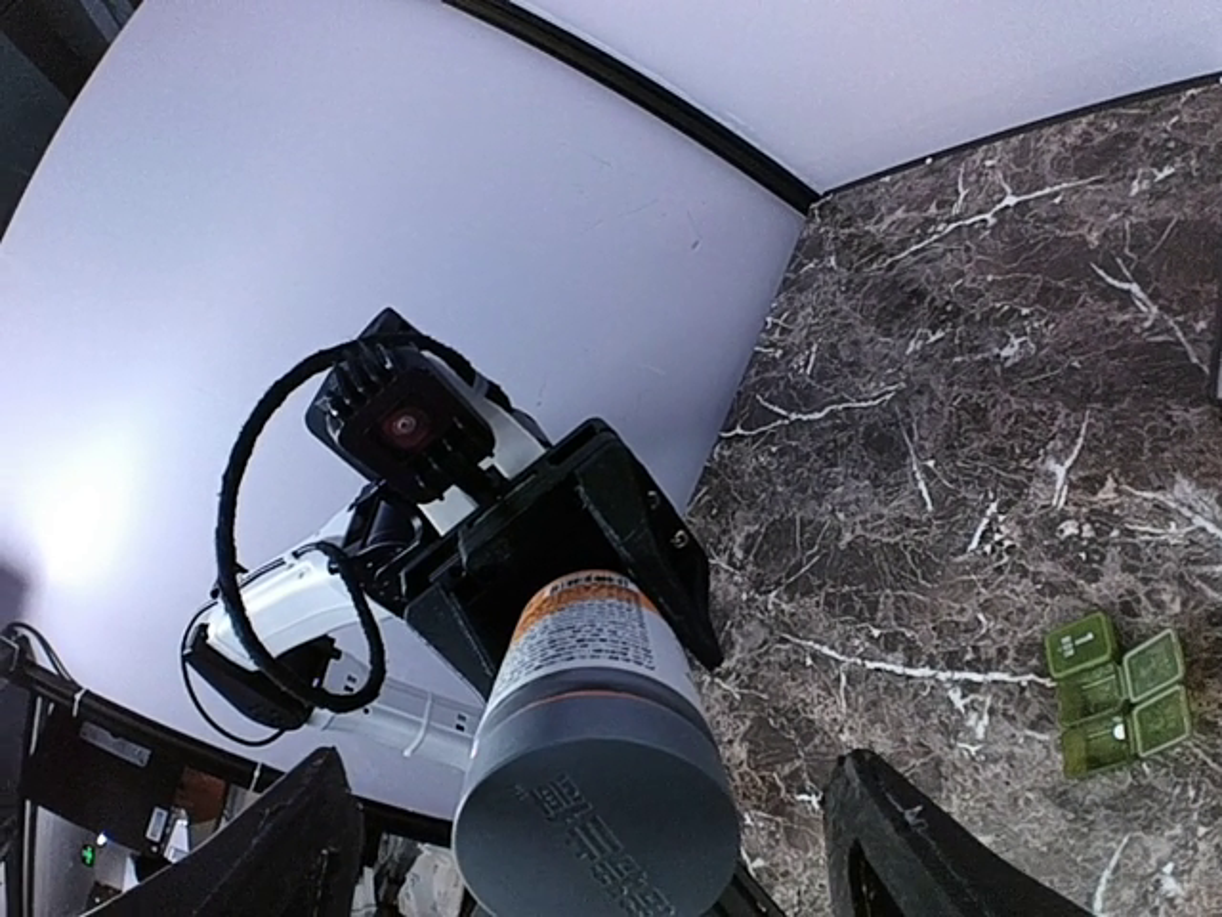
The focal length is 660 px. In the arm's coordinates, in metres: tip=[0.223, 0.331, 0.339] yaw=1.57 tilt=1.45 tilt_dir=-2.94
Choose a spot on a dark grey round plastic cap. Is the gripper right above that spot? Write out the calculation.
Dark grey round plastic cap: pixel (596, 810)
Going straight down, the gripper lands at: (626, 798)
Gap right in the image ≈ -0.006 m
Gap up in the image ≈ -0.001 m
Image right, in the arm's axes = (cos(yaw), sin(yaw)) = (cos(1.57), sin(1.57)) = (0.001, 1.000)
Image up, in the arm's axes = (-sin(yaw), cos(yaw)) = (-1.000, 0.001)
Move = gap right × image right + gap up × image up = -0.006 × (0.001, 1.000) + (-0.001) × (-1.000, 0.001) = (0.001, -0.006) m
New position = tip + move = (0.223, 0.331) + (0.001, -0.006) = (0.224, 0.325) m
Length of the move = √(0.001² + (-0.006)²) = 0.006 m
Lined up (within 0.02 m)? 0.006 < 0.02, so yes
